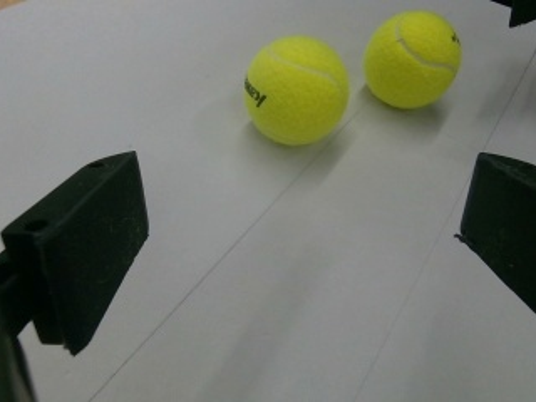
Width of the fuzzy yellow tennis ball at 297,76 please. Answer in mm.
Approximately 61 millimetres.
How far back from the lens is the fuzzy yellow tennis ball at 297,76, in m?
About 0.201 metres from the camera.
